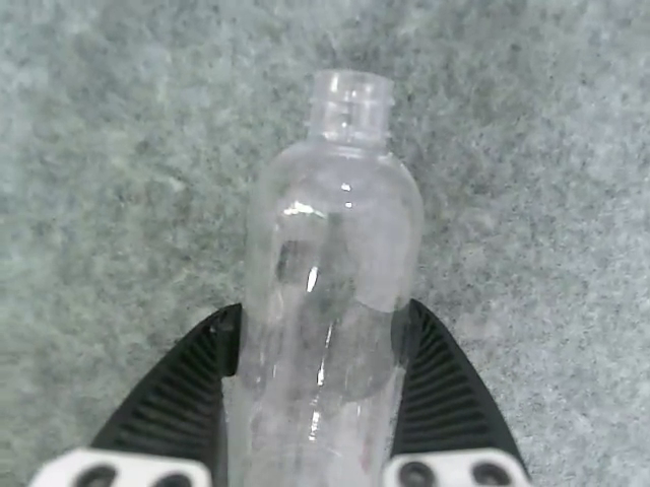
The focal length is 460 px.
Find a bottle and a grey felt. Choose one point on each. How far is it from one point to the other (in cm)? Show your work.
Bottle: pixel (335, 217), depth ≈ 11.9 cm
Grey felt: pixel (145, 109), depth ≈ 11.6 cm
Difference across the image ≈ 5.5 cm
Depth difference = 11.9 - 11.6 = 0.3 cm
Distance = √(difference across the image² + depth difference²) = √(5.5² + 0.3²) = 5.5 cm
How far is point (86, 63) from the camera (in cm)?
11.1
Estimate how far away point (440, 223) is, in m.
0.14
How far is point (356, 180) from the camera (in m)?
0.12
